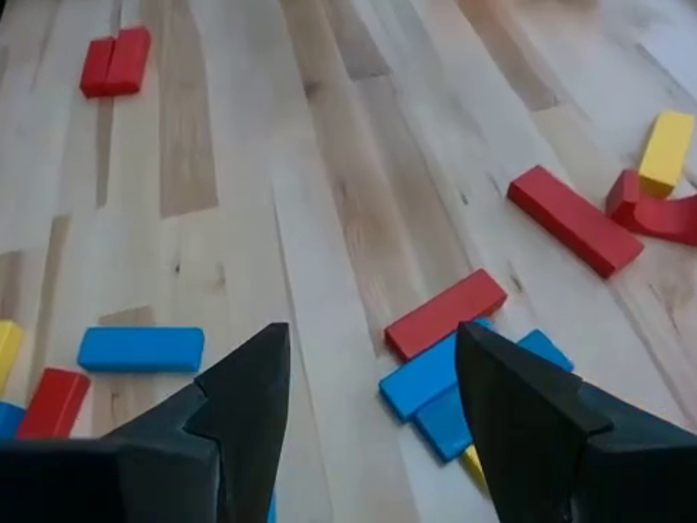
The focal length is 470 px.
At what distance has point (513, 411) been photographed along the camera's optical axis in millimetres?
79

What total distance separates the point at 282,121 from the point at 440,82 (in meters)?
0.145

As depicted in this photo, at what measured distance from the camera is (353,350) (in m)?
0.294

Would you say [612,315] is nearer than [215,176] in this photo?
Yes

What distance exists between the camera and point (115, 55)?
1.486ft

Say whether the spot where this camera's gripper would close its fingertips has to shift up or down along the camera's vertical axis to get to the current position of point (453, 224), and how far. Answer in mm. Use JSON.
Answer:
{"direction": "up", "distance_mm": 46}

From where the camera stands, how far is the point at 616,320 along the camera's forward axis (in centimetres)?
29.7

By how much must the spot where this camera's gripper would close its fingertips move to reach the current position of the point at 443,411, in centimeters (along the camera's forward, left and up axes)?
(14.8, -4.6, -6.2)

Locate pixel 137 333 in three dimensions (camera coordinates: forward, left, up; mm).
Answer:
(290, 133, -45)

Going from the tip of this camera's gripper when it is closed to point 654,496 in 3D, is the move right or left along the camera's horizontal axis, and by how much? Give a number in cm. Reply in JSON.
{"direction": "right", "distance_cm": 2.6}

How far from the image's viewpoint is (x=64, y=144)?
1.340 ft

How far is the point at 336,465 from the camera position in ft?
0.847

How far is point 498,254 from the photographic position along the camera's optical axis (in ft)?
1.071

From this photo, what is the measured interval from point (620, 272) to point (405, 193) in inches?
6.01

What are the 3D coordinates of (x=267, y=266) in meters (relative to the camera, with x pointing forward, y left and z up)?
(0.330, 0.057, -0.004)

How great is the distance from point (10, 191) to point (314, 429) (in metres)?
0.326

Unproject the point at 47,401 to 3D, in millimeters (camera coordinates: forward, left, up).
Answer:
(267, 177, -82)

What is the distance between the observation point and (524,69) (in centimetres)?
42.9

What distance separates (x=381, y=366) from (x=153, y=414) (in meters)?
0.232

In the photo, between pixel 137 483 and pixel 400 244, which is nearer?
pixel 137 483

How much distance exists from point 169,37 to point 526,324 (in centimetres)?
45.0

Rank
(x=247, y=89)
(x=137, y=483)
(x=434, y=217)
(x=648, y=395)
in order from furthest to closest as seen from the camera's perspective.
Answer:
1. (x=247, y=89)
2. (x=434, y=217)
3. (x=648, y=395)
4. (x=137, y=483)

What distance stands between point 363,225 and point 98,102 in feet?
0.965

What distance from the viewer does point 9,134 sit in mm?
419

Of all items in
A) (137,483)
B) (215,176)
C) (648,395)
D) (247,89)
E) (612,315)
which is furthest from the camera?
(247,89)

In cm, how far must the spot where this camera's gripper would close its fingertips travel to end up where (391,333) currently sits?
17.7

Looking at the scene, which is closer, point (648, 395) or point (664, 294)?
point (648, 395)
